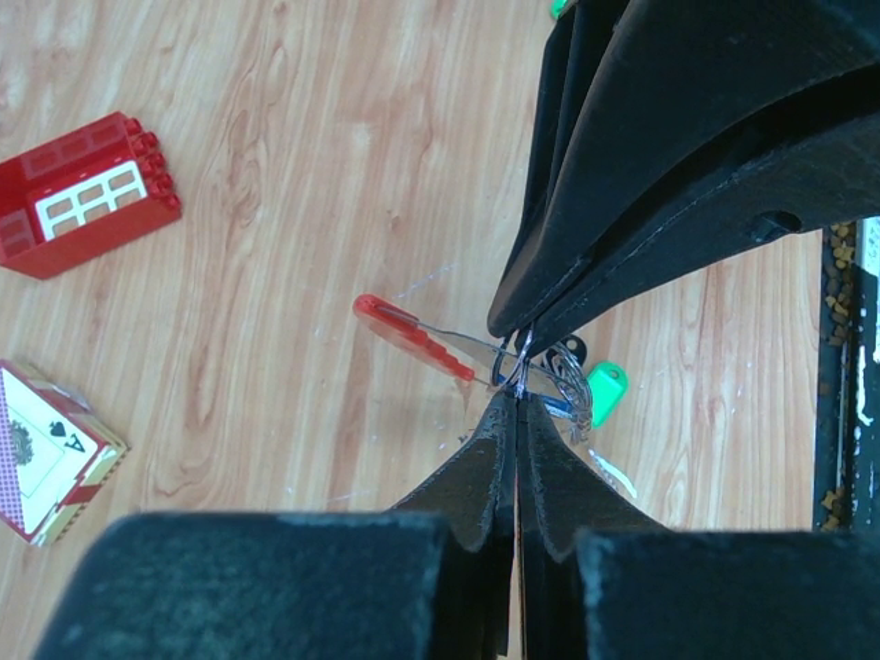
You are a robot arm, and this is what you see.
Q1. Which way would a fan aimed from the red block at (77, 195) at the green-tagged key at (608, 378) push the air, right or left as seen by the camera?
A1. Right.

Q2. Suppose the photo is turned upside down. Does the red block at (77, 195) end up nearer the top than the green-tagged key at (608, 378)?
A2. No.

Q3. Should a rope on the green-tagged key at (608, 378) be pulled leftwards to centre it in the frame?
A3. Yes.

